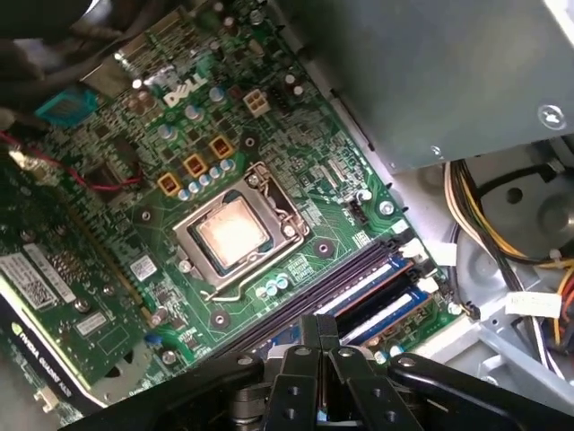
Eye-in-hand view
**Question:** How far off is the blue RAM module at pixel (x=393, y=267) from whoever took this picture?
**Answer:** 18.8 cm.

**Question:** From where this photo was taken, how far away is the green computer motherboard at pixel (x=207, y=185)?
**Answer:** 20.6 cm.

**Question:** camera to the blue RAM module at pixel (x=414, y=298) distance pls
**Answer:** 18.6 cm.

